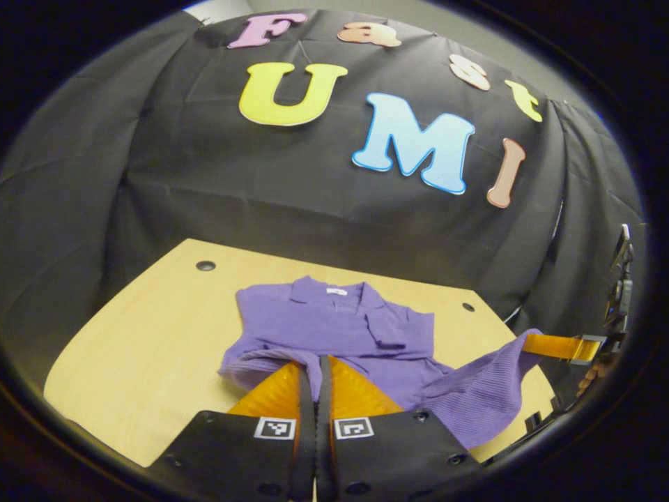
[request] Of pixel (357, 125) and pixel (135, 236), which has the smaller depth? Answer in JSON.
[reply] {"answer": "pixel (357, 125)"}
[request] What distance separates pixel (444, 157) from the camera? In m, please. Roughly is fine. Answer in JSON.
[reply] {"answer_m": 0.62}
[request] What's nearer the camera in this picture, pixel (445, 163) or pixel (210, 213)? Answer in JSON.
[reply] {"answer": "pixel (445, 163)"}
[request] I want to know how far pixel (197, 339) is from the camera. In m, please. Roughly is fine. Answer in JSON.
[reply] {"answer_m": 0.33}
[request] Say whether pixel (394, 120) is located less than 1 m from the camera that shot this. Answer in JSON.
[reply] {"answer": true}
[request] need distance pixel (135, 236) to pixel (357, 125)
In m, please. Roughly is fine. Answer in JSON.
[reply] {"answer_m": 1.14}
[request] What's the distance between pixel (394, 120) and pixel (444, 157)? In m, please. Roughly is fine. Answer in JSON.
[reply] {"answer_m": 0.21}
